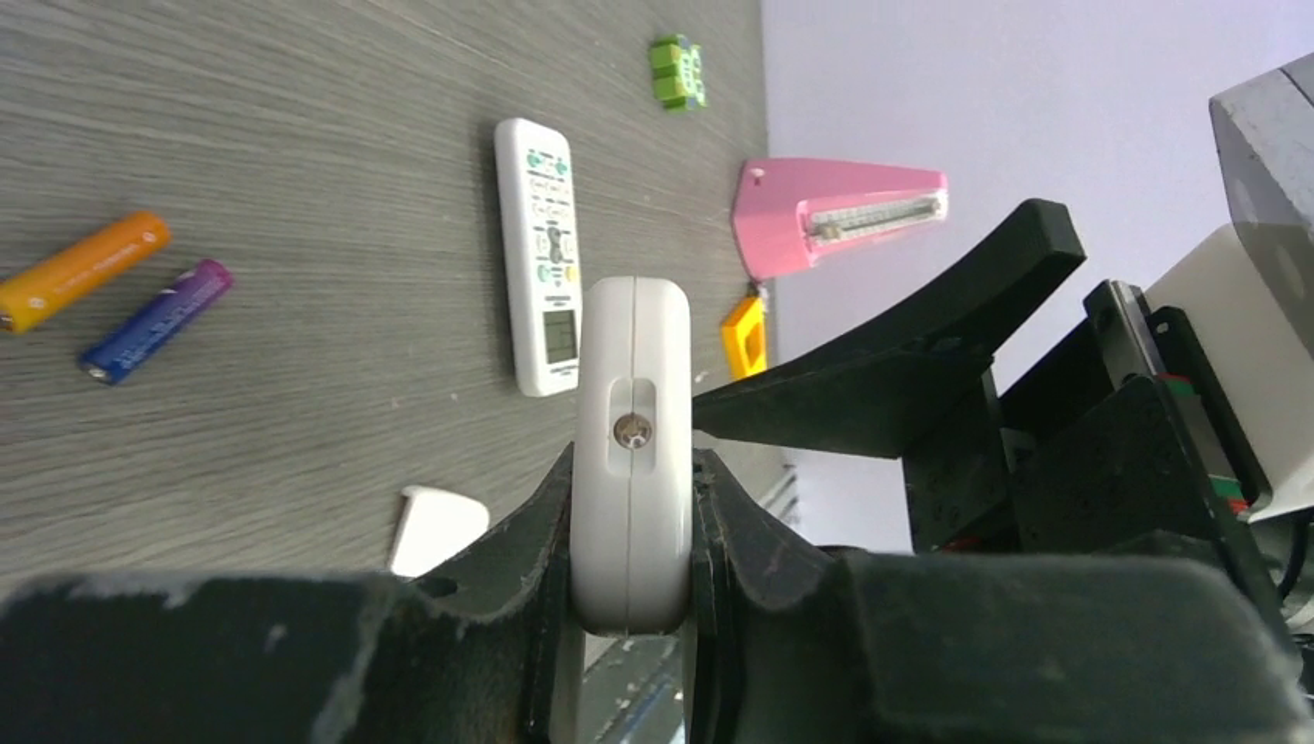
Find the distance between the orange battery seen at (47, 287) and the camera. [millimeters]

The depth is 154 millimeters.

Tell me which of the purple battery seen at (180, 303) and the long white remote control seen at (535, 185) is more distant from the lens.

The long white remote control sits farther back.

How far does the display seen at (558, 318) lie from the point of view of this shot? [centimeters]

The camera is 33.5 centimeters from the display seen at (558, 318).

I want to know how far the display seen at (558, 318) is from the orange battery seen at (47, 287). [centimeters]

roughly 20.3 centimeters

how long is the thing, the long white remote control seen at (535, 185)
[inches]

My estimate is 5.1 inches.

